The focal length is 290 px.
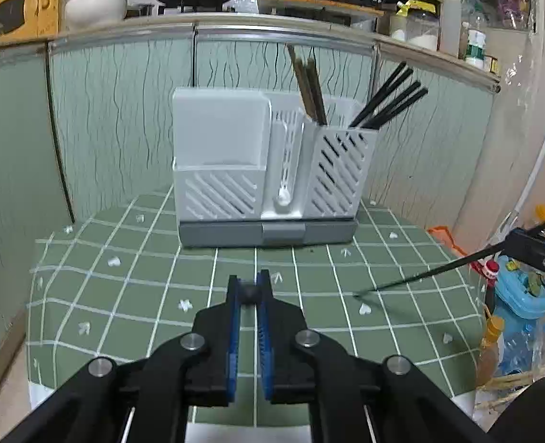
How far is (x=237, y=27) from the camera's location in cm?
58.8

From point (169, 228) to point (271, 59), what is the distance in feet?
1.615

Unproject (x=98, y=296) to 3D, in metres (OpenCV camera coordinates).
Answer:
(-0.186, 0.083, 0.270)

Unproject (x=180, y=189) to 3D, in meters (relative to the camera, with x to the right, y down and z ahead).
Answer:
(-0.103, -0.035, 0.319)

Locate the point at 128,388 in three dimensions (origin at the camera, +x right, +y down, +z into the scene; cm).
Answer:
(-3.6, 4.3, 6.0)

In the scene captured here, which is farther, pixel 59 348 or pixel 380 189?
pixel 380 189

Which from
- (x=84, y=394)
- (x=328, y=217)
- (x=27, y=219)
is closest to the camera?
(x=84, y=394)

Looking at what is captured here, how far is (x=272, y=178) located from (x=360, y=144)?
11.4 cm

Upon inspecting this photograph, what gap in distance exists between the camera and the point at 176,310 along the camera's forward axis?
0.280 meters

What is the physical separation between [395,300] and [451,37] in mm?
825

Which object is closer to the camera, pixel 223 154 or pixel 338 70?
pixel 223 154

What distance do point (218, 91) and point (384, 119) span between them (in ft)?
0.659

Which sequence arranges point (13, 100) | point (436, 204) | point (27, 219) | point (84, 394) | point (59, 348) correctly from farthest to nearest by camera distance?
point (436, 204) > point (27, 219) > point (13, 100) > point (59, 348) > point (84, 394)

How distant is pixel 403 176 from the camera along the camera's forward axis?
2.627 feet

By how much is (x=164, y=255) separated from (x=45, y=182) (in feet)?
2.177

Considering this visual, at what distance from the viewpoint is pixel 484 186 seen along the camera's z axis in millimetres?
766

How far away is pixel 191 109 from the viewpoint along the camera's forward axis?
29.3 centimetres

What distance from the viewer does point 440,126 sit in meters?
0.717

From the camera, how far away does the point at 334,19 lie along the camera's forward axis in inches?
32.99

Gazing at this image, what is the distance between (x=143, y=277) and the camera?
307 millimetres

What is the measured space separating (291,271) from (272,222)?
6.6 centimetres

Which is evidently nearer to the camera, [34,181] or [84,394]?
[84,394]

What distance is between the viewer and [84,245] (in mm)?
329
